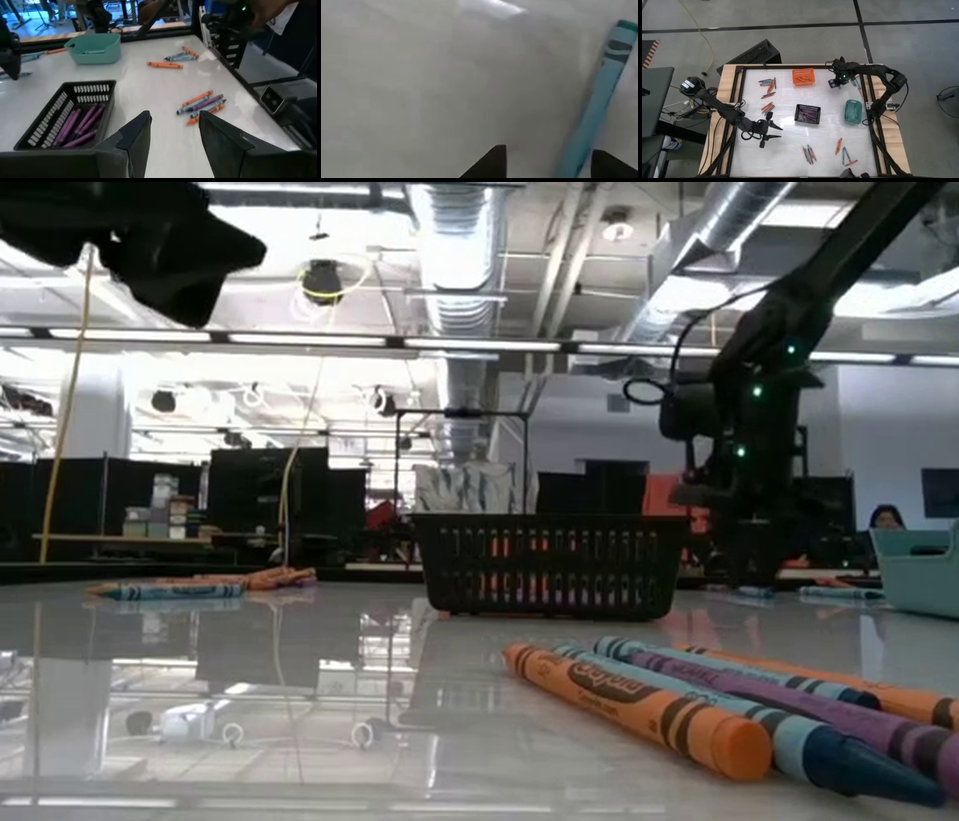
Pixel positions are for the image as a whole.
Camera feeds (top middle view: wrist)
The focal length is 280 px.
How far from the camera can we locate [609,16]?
9.7 centimetres

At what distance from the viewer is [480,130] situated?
11.2 centimetres

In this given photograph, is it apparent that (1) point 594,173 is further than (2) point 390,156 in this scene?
No

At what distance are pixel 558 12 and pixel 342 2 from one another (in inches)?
3.19

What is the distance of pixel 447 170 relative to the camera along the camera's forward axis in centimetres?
11.7

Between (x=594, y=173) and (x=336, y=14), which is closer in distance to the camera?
(x=594, y=173)

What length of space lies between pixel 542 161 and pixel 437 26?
66 mm

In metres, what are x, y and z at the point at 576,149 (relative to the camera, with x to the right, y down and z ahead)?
(0.038, 0.024, 0.103)

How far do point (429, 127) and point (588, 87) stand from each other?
0.065 m

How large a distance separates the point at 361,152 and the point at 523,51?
79 millimetres

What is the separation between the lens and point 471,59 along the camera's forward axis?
109 millimetres

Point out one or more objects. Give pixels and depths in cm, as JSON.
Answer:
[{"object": "teal crayon", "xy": [590, 138], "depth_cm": 10.2}]

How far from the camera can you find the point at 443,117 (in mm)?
114

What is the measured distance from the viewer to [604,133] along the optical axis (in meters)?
0.103

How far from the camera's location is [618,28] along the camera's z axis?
3.80 inches

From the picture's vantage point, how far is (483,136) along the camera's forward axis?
11.2 cm

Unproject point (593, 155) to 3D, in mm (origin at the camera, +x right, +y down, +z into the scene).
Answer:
(40, 23, 93)
